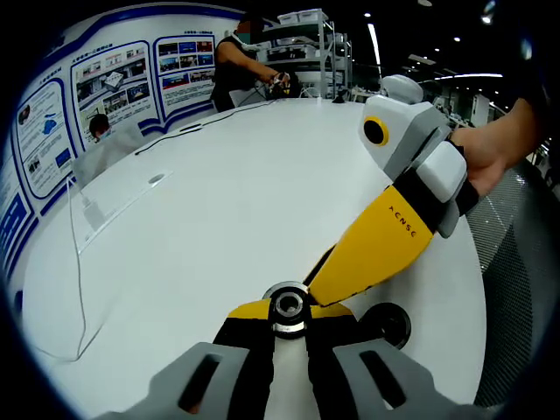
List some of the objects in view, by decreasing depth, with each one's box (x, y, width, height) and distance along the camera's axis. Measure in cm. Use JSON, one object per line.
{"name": "white storage bin", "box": [295, 71, 48, 14], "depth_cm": 286.3}
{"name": "white storage bin", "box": [335, 57, 11, 13], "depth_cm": 235.0}
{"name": "black round ring", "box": [359, 302, 52, 47], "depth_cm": 10.0}

